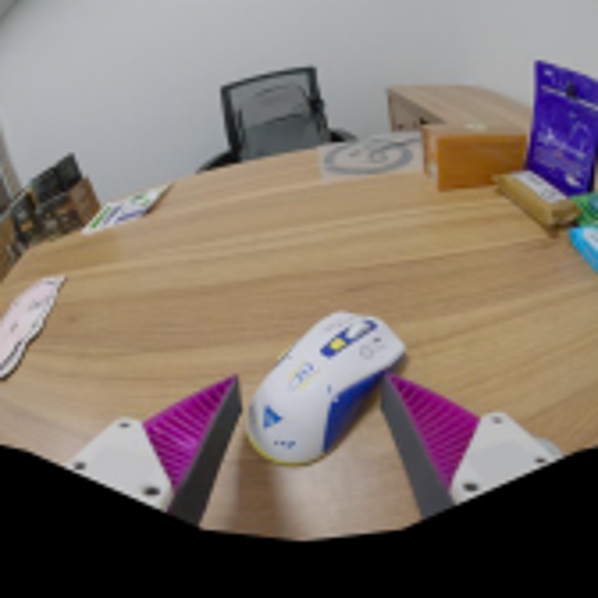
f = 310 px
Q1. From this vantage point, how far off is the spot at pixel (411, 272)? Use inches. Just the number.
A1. 10.8

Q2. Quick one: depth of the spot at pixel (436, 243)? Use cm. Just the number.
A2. 29.4

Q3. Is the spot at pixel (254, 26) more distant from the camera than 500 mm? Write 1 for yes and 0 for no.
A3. 1

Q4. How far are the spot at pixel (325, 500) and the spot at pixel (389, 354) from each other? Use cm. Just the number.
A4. 10.1

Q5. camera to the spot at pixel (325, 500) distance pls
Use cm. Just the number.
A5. 15.5

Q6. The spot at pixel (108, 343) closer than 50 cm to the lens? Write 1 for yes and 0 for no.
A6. 1

